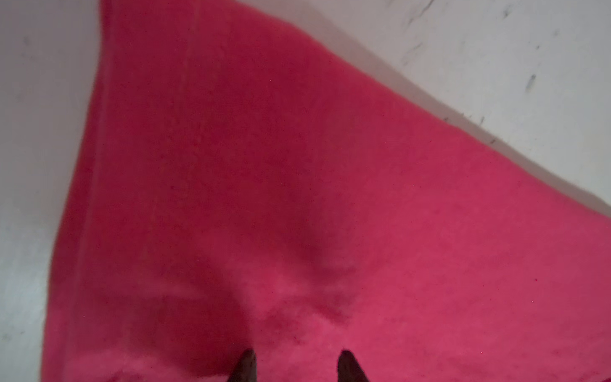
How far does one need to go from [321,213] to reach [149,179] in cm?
5.3

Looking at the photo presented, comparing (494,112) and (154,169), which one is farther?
(494,112)

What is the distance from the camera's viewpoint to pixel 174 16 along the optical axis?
70 millimetres

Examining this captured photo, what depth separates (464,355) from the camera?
5.65 inches

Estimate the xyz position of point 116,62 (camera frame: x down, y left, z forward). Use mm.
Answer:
(-29, 46, 69)

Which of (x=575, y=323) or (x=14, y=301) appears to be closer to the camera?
(x=14, y=301)

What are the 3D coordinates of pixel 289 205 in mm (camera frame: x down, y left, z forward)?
(5, 5, 92)

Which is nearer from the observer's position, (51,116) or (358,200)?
(51,116)

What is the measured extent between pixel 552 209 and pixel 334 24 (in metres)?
0.130

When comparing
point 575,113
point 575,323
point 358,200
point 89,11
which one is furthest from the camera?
point 575,323

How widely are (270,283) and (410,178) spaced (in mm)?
62

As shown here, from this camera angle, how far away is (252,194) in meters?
0.088

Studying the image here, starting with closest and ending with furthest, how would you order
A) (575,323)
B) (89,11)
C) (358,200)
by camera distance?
1. (89,11)
2. (358,200)
3. (575,323)

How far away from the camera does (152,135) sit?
0.247 feet

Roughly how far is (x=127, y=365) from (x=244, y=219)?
0.195 feet

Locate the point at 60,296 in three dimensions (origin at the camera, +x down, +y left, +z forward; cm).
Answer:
(2.9, 7.1, 7.8)

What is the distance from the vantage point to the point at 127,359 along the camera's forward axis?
87 mm

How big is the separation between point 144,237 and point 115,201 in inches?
0.48

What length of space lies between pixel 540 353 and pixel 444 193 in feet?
0.447

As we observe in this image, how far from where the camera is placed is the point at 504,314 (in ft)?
0.479

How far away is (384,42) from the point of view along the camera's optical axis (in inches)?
3.62

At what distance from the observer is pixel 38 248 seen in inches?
2.89

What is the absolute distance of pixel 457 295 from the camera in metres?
0.130
